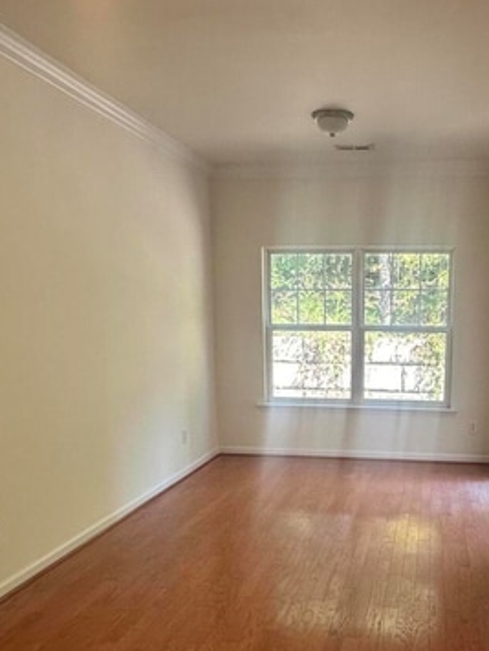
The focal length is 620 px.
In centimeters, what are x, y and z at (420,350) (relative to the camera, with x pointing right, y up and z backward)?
(160, -24, -540)

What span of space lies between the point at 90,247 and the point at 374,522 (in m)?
2.39

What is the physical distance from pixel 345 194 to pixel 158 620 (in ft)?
12.9

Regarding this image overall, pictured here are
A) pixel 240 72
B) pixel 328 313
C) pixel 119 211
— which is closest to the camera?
pixel 240 72

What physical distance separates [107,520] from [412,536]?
1905 millimetres

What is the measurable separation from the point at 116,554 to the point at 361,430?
2.72m

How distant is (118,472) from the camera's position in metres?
4.10

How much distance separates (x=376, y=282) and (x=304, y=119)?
5.53ft

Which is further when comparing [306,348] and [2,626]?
[306,348]

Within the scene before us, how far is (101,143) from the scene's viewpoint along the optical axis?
13.5 ft

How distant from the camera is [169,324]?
4.94 metres

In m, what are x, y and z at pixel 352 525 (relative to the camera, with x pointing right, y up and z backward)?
(0.70, -1.30, -3.76)

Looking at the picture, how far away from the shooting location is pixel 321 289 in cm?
567

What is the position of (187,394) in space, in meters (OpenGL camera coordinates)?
(-0.42, -0.61, -5.25)

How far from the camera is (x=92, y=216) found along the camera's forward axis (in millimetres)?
3950

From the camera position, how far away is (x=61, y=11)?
3.01 metres

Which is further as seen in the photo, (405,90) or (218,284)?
(218,284)

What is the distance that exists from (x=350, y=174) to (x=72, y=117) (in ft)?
8.18

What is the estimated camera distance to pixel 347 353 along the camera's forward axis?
5.61 metres

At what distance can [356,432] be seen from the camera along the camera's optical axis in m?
5.53

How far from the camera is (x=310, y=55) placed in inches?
129

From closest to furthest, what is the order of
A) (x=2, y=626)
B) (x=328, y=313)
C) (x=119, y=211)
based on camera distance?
1. (x=2, y=626)
2. (x=119, y=211)
3. (x=328, y=313)

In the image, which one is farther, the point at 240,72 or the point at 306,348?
the point at 306,348
